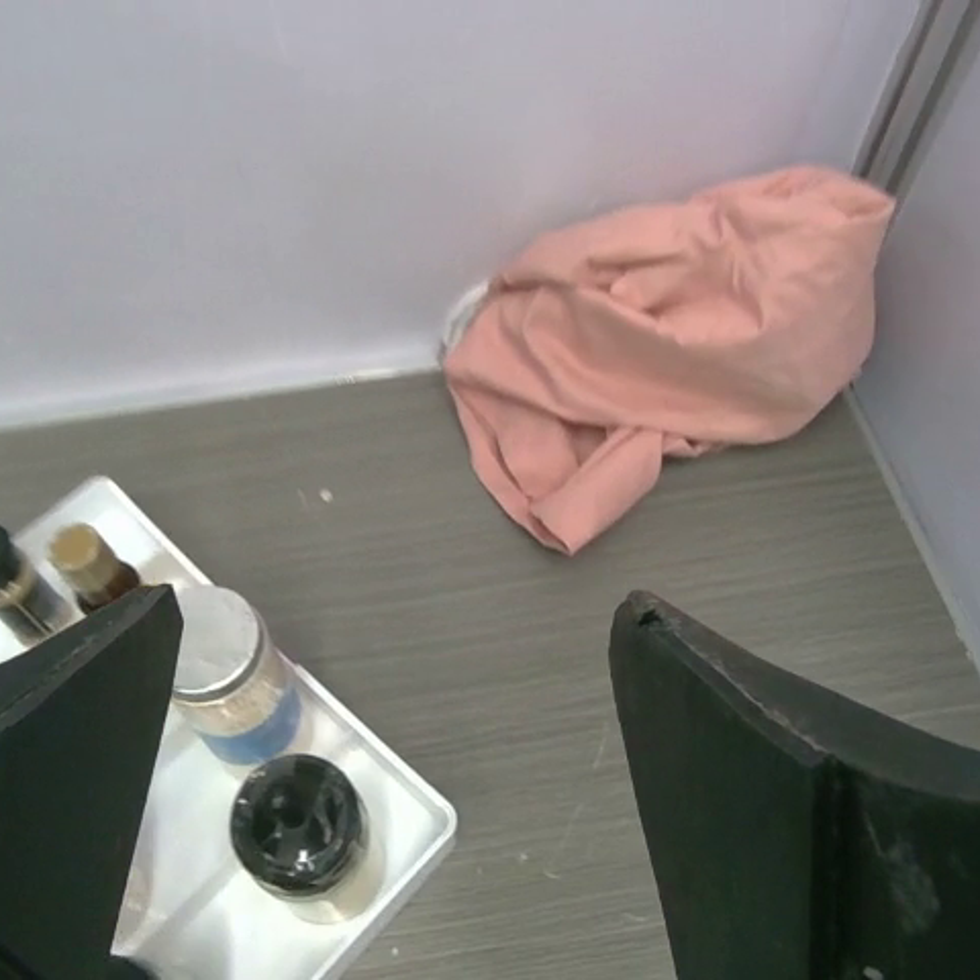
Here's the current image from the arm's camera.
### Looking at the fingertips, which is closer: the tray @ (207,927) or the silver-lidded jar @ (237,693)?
silver-lidded jar

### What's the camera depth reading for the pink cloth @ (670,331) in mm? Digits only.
534

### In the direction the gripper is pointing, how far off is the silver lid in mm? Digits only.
145

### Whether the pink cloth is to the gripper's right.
yes

